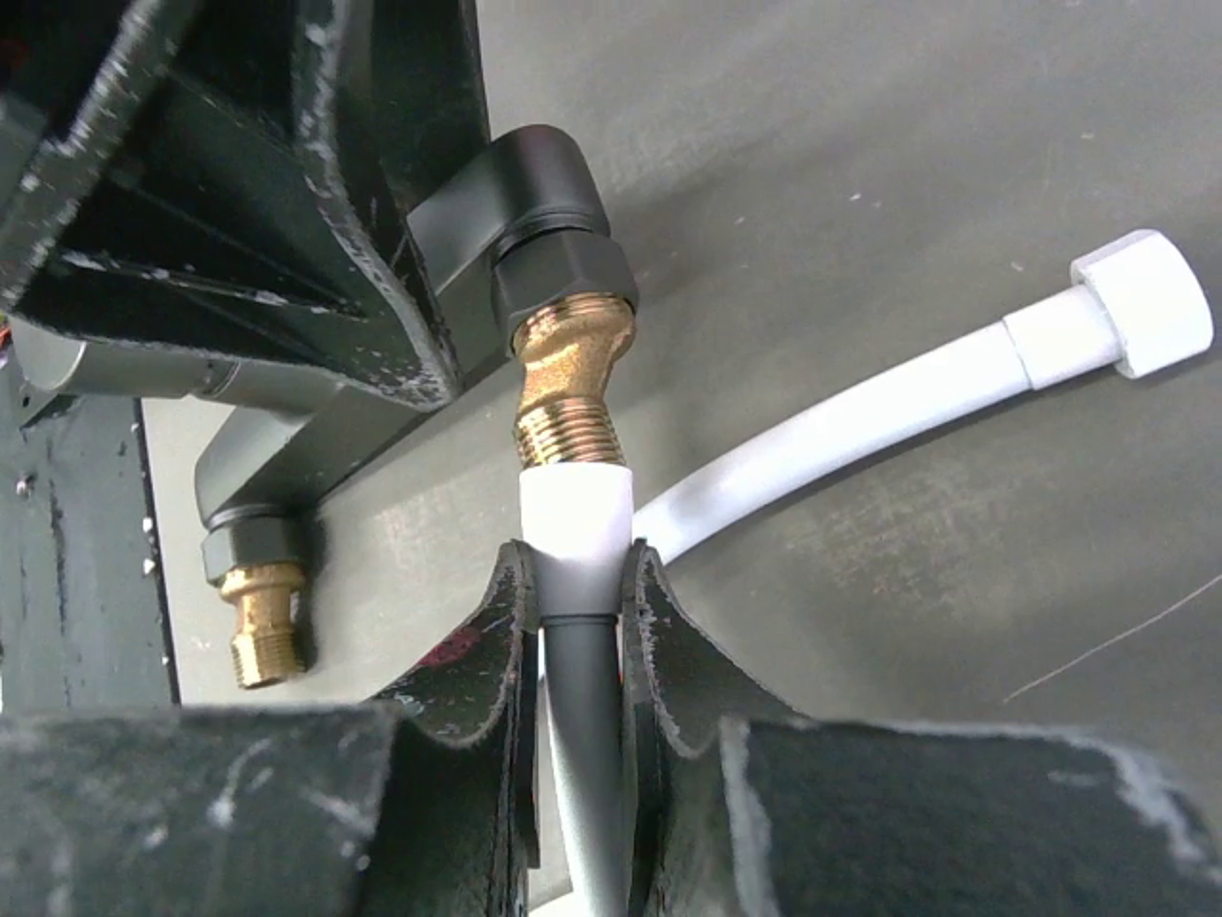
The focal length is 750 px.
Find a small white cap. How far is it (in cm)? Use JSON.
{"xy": [1138, 276], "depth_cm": 12.4}
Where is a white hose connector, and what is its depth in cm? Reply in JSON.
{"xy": [1135, 314], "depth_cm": 12.5}
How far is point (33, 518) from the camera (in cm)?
33.4
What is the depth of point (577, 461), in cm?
14.2
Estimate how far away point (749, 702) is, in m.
0.083
